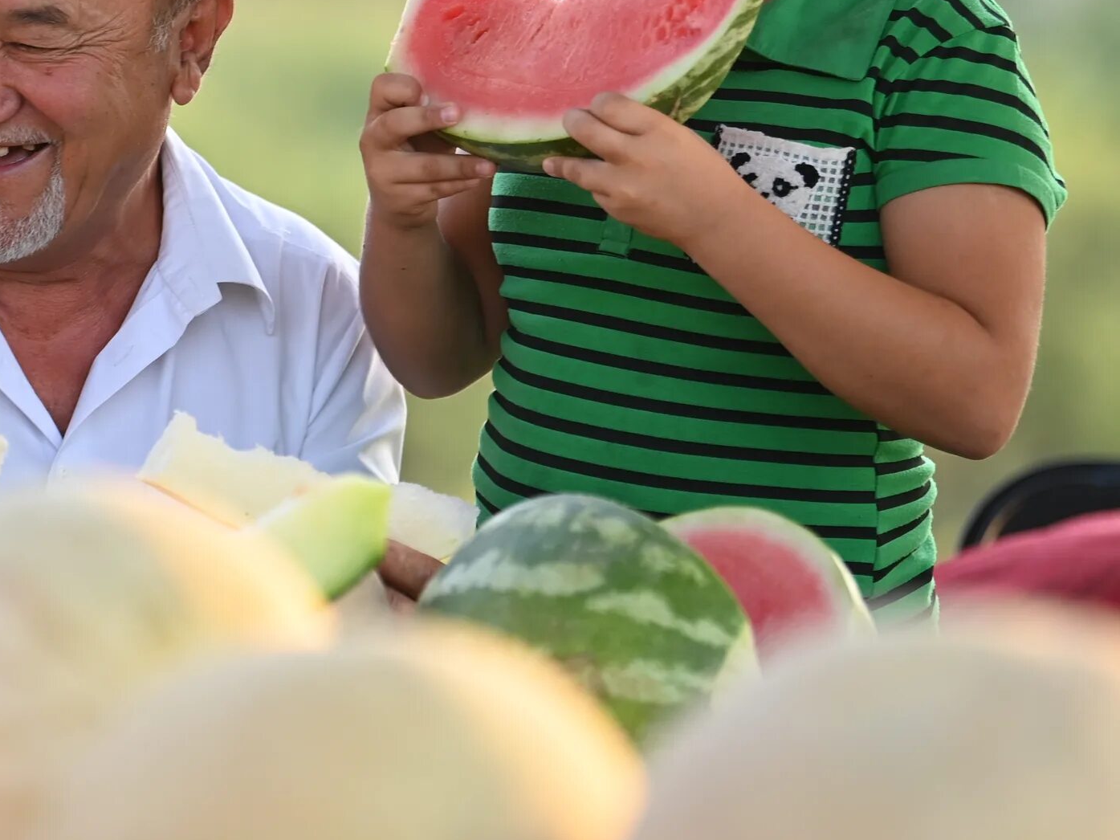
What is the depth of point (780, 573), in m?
3.50
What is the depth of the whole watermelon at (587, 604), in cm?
342.6
